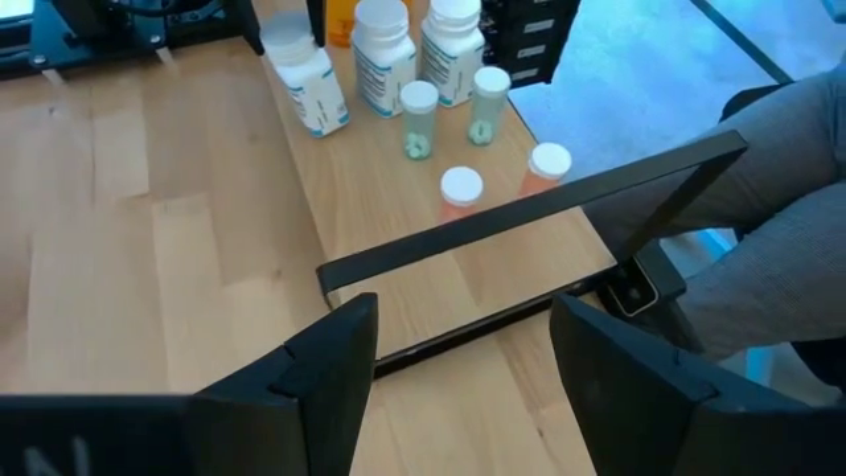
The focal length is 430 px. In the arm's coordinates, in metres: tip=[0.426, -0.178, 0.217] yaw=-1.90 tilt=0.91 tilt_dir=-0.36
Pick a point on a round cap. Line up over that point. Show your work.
Round cap: at (418, 94)
Going straight down, the gripper lands at: (428, 438)
Offset right in the image ~ -0.014 m
Offset up in the image ~ 0.207 m
Image right, in the arm's axes = (cos(yaw), sin(yaw)) = (cos(-1.90), sin(-1.90)) = (-0.323, -0.946)
Image up, in the arm's axes = (-sin(yaw), cos(yaw)) = (0.946, -0.323)
Move = offset right * image right + offset up * image up = -0.014 * (-0.323, -0.946) + 0.207 * (0.946, -0.323) = (0.200, -0.054) m
New position = tip + move = (0.426, -0.178) + (0.200, -0.054) = (0.626, -0.232) m
Length of the move = sqrt(0.200**2 + (-0.054)**2) = 0.207 m
Lined up already (within 0.02 m)? 0.207 >= 0.02, so no
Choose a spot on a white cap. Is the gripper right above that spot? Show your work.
White cap: at (463, 185)
Going straight down, the gripper lands at: (428, 438)
Offset right in the image ~ 0.016 m
Offset up in the image ~ 0.129 m
Image right, in the arm's axes = (cos(yaw), sin(yaw)) = (cos(-1.90), sin(-1.90)) = (-0.323, -0.946)
Image up, in the arm's axes = (-sin(yaw), cos(yaw)) = (0.946, -0.323)
Move = offset right * image right + offset up * image up = 0.016 * (-0.323, -0.946) + 0.129 * (0.946, -0.323) = (0.117, -0.057) m
New position = tip + move = (0.426, -0.178) + (0.117, -0.057) = (0.543, -0.235) m
Length of the move = sqrt(0.117**2 + (-0.057)**2) = 0.130 m
Lined up (within 0.02 m)? 0.130 >= 0.02, so no
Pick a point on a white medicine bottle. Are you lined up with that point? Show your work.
White medicine bottle: at (454, 40)
Going straight down, the gripper lands at: (428, 438)
Offset right in the image ~ 0.013 m
Offset up in the image ~ 0.263 m
Image right, in the arm's axes = (cos(yaw), sin(yaw)) = (cos(-1.90), sin(-1.90)) = (-0.323, -0.946)
Image up, in the arm's axes = (-sin(yaw), cos(yaw)) = (0.946, -0.323)
Move = offset right * image right + offset up * image up = 0.013 * (-0.323, -0.946) + 0.263 * (0.946, -0.323) = (0.245, -0.097) m
New position = tip + move = (0.426, -0.178) + (0.245, -0.097) = (0.671, -0.275) m
Length of the move = sqrt(0.245**2 + (-0.097)**2) = 0.264 m
Lined up (within 0.02 m)? 0.264 >= 0.02, so no
